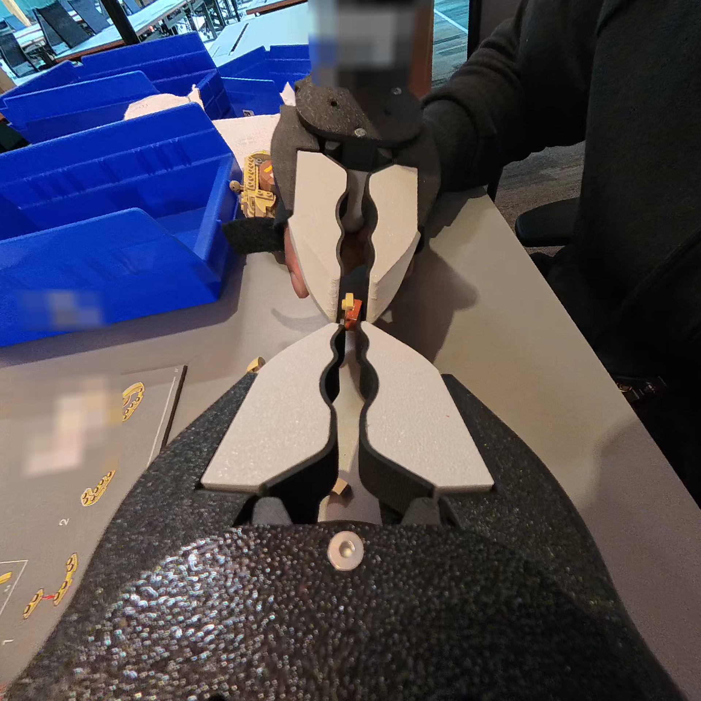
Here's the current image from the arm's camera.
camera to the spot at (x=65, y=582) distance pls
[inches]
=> 6.6
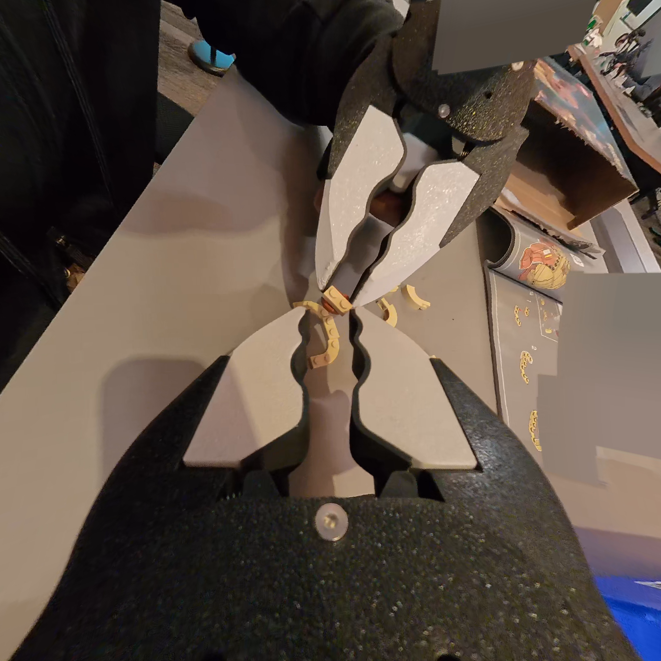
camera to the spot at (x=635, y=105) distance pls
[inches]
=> 86.4
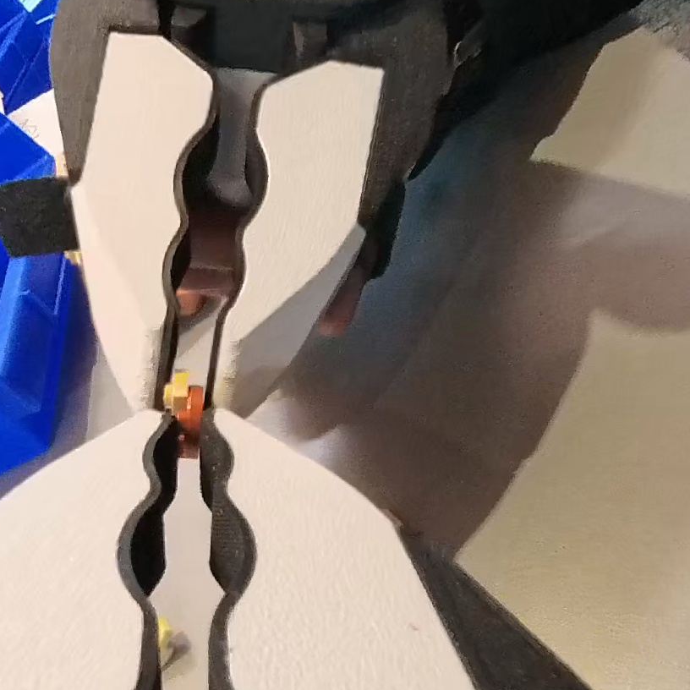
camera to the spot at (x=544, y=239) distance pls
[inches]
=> 10.3
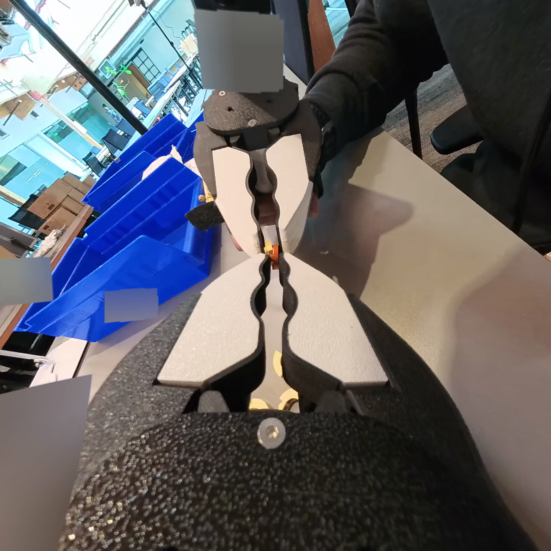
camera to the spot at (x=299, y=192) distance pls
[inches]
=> 5.9
